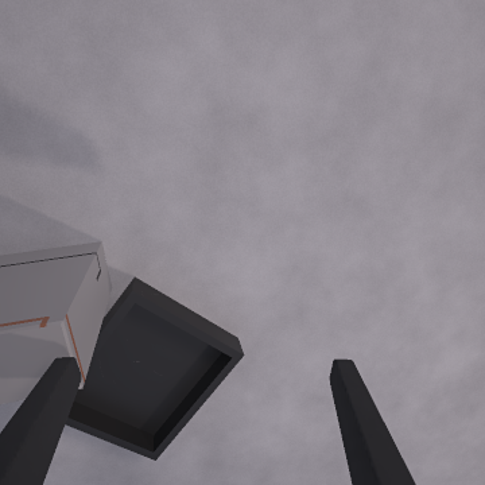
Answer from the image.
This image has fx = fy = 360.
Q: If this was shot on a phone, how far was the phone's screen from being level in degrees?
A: 22°
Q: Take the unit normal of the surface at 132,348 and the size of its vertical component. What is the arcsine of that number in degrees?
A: 90°
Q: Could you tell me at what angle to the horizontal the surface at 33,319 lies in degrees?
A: 89°
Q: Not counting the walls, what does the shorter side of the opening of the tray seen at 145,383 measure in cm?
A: 7 centimetres
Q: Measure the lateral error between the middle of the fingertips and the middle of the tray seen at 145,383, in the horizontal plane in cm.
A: 7 centimetres
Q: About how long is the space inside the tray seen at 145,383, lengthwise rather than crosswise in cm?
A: 8 centimetres
